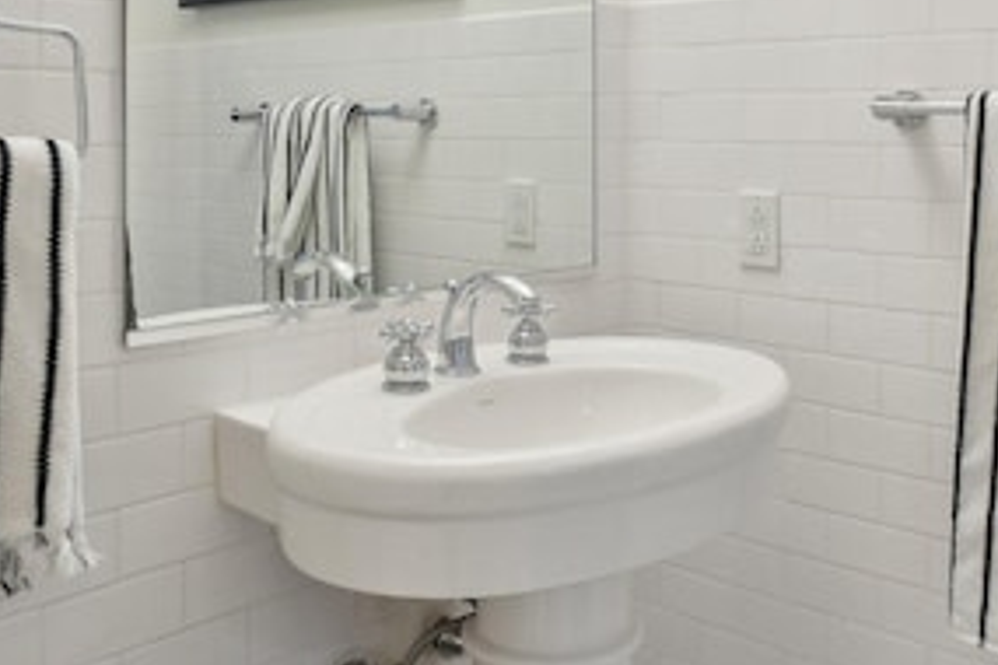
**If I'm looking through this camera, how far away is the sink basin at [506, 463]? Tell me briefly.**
Approximately 116.7 cm.

